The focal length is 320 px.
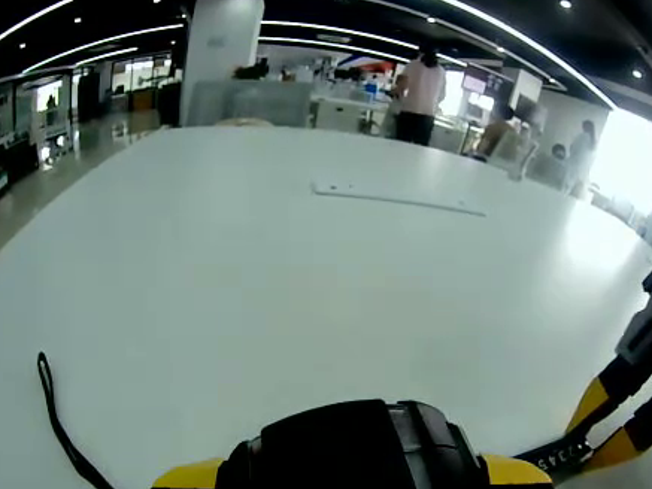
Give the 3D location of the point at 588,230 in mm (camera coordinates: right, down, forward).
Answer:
(729, -84, 669)

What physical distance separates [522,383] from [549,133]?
18.984ft

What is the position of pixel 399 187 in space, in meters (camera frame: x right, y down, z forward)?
(0.124, -0.103, 0.536)

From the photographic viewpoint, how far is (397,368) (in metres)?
0.19

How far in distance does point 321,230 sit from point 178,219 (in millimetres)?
165

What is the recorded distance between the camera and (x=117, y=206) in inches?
14.26

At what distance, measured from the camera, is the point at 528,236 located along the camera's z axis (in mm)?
466

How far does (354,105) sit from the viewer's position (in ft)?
9.84

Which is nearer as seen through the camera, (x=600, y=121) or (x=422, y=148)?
(x=422, y=148)

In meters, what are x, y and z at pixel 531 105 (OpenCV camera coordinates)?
(3.069, -2.413, 3.879)

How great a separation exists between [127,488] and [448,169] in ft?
2.84

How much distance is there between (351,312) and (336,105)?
3.10 meters

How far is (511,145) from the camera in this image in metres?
2.54

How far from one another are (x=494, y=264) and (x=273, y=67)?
6.26 m

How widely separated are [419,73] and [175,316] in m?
3.08

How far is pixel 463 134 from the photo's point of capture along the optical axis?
331.5 cm

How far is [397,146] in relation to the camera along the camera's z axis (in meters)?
0.91

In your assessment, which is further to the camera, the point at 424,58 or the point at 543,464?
the point at 424,58

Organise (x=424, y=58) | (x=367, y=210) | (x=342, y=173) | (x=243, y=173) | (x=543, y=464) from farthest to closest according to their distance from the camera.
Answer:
(x=424, y=58)
(x=342, y=173)
(x=243, y=173)
(x=367, y=210)
(x=543, y=464)

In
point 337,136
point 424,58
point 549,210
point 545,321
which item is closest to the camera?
point 545,321

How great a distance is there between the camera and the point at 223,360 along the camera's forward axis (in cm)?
18.0

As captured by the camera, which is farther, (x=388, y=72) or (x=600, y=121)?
(x=388, y=72)

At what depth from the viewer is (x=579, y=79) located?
143.95 inches
